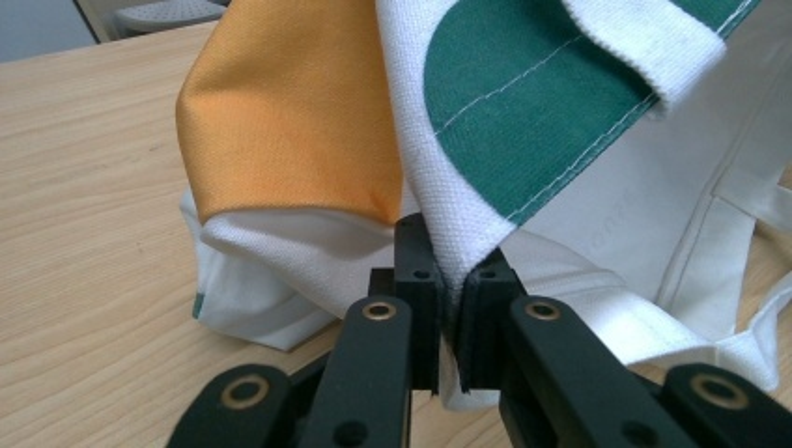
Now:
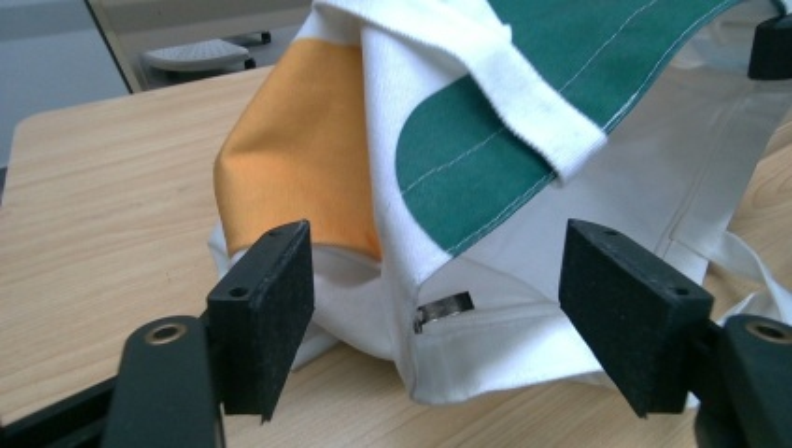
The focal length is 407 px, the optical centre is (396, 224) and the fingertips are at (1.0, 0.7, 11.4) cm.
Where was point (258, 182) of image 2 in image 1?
[233, 128]
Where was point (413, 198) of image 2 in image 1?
[453, 139]
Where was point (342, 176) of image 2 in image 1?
[341, 121]
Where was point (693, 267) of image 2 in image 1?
[740, 228]
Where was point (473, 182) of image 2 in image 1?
[536, 114]
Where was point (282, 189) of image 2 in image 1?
[265, 138]
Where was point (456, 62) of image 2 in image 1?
out of view
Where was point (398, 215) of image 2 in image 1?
[433, 165]
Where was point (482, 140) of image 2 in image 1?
[543, 57]
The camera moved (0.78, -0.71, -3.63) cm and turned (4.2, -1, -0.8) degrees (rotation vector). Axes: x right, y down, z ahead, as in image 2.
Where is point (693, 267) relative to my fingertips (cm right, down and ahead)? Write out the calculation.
In image 1: (740, 228)
Lens distortion: small
Corrected for the turn = (740, 228) rotated by (-4.2, 1, 0.8) degrees = (753, 263)
Disparity in x = 753 − 693 = 60 px
Pixels from centre = 753 − 396 = 357 px
Depth = (focal length × move right − pixels from centre × move ahead) ÷ disparity = (407 × 0.78 − 357 × (-3.63)) ÷ 60 = (317.46 − (-1295.91)) ÷ 60 = 1613.37 ÷ 60 = 26.9 cm
Right of the camera ≈ 19.9 cm
Down from the camera ≈ 2.9 cm
Offset = (right, down, depth) − fingertips = (19.9, 2.9, 26.9) − (1.0, 0.7, 11.4) = (18.9, 2.2, 15.5) cm
If I closed now, would that point be between the fingertips? no
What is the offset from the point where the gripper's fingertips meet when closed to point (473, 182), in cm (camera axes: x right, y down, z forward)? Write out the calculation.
In image 1: (536, 114)
Lens distortion: small
Corrected for the turn = (536, 114) rotated by (-4.2, 1, 0.8) degrees = (543, 147)
Disparity in x = 543 − 473 = 70 px
Pixels from centre = 543 − 396 = 147 px
Depth = (focal length × move right − pixels from centre × move ahead) ÷ disparity = (407 × 0.78 − 147 × (-3.63)) ÷ 70 = (317.46 − (-533.61)) ÷ 70 = 851.07 ÷ 70 = 12.2 cm
Right of the camera = (x − centre x) × depth ÷ focal length = (473 − 396) × 12.2 ÷ 407 = 2.3 cm
Down from the camera = (y − centre y) × depth ÷ focal length = (182 − 224) × 12.2 ÷ 407 = -1.3 cm
Offset = (right, down, depth) − fingertips = (2.3, -1.3, 12.2) − (1.0, 0.7, 11.4) = (1.3, -2.0, 0.8) cm
If I closed now, would that point be between the fingertips? maybe
